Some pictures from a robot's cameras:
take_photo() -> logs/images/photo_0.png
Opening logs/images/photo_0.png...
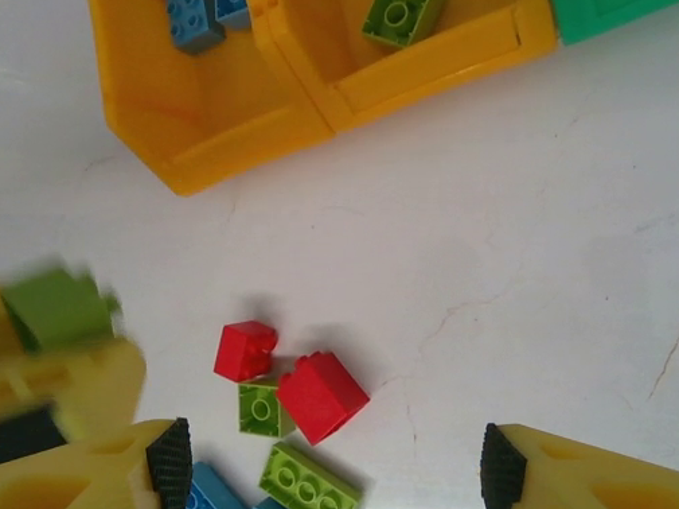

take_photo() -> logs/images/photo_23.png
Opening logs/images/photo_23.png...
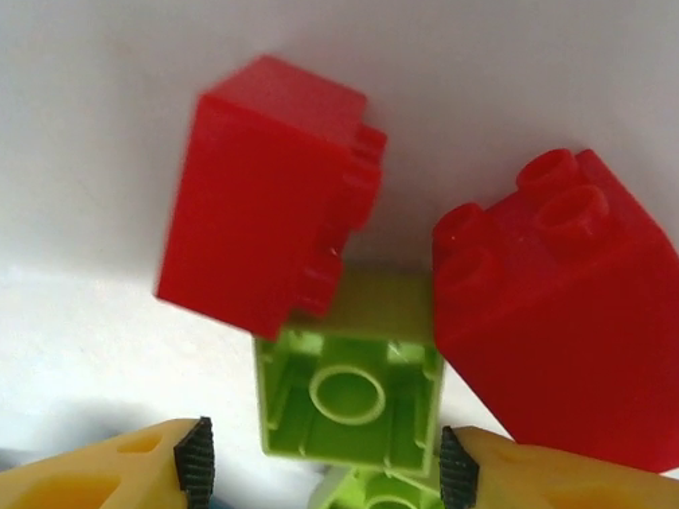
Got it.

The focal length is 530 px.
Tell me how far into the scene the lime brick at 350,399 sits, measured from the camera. 0.095 metres
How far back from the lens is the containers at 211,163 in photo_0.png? 0.326 metres
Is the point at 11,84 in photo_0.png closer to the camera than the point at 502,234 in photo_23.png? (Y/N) N
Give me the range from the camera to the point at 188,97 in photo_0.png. 0.367 metres
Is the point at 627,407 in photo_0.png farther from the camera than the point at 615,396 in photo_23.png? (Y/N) Y
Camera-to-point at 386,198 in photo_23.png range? 0.097 metres
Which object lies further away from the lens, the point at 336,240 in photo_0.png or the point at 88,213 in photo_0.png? The point at 88,213 in photo_0.png
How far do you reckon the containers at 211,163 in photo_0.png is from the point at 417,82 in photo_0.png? 0.136 metres
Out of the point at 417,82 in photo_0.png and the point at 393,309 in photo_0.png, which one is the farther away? The point at 393,309 in photo_0.png
